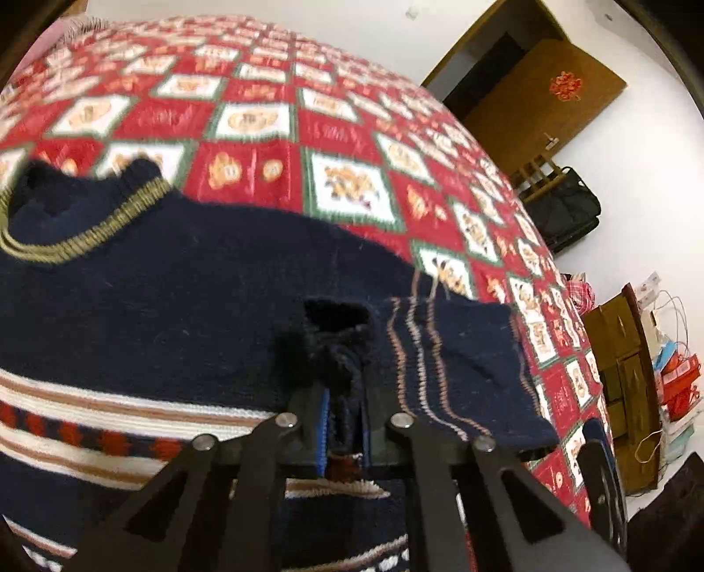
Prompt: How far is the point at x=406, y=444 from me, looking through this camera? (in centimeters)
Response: 7.1

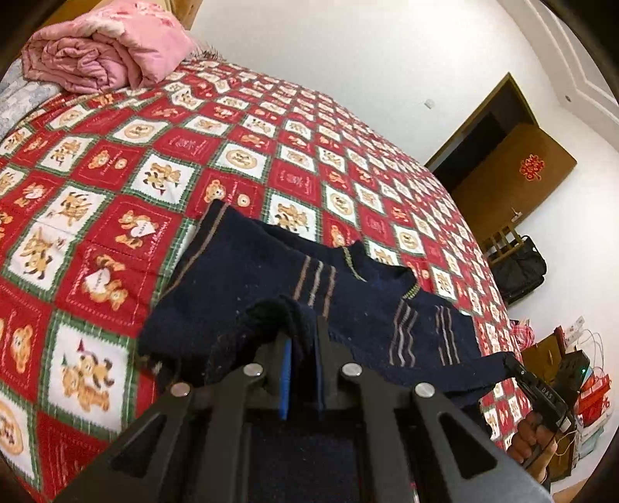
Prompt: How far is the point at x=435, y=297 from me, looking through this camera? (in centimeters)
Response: 37.3

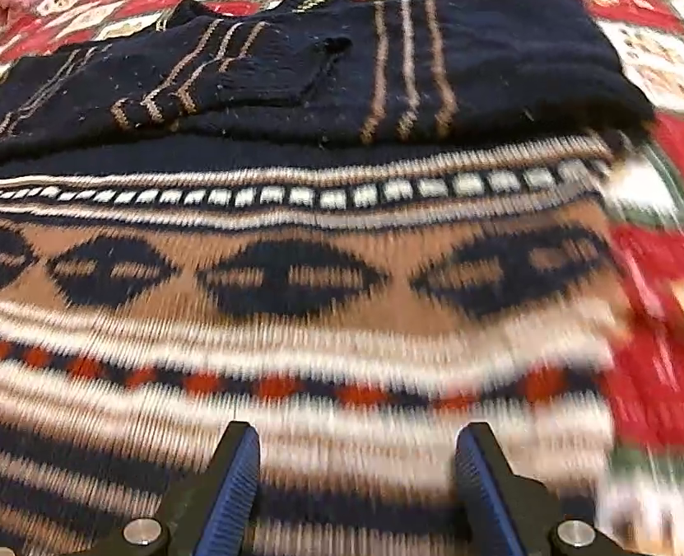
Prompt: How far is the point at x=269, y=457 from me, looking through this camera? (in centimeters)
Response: 14.0

